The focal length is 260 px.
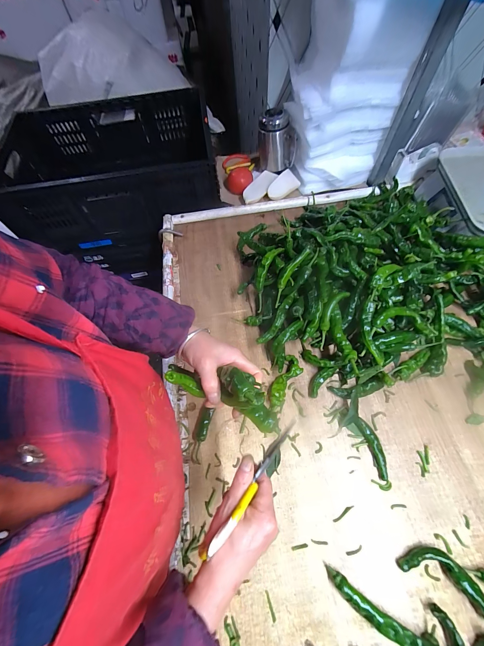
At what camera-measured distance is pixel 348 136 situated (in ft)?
2.152

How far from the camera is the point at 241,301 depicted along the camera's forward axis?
62.3cm

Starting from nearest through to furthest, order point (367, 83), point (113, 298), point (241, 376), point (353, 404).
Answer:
point (241, 376)
point (113, 298)
point (353, 404)
point (367, 83)

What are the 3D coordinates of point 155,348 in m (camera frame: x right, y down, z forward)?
(-0.123, 0.037, 0.373)

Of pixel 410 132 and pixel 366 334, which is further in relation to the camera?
pixel 410 132

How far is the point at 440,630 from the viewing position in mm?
370

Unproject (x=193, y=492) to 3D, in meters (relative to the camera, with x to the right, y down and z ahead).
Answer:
(-0.083, 0.293, 0.457)

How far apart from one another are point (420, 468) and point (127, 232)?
0.925 m

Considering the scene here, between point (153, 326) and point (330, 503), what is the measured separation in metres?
0.408

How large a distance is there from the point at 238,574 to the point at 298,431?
0.841 feet

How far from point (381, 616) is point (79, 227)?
1.055m

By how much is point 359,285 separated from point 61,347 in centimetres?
47.8

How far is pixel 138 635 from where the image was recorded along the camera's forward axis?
0.790 feet

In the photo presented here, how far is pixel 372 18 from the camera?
46.6 centimetres

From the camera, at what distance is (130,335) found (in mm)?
364

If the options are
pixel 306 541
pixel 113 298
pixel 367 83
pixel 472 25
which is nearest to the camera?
pixel 113 298

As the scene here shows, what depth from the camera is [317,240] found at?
1.775 feet

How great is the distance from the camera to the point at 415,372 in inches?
20.61

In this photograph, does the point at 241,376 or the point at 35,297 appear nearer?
the point at 35,297

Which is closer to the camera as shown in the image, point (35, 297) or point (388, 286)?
point (35, 297)

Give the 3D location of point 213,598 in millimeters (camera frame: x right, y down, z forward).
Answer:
(-28, 264, 254)

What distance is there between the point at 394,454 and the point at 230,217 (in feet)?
2.197

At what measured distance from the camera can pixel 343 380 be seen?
20.48 inches
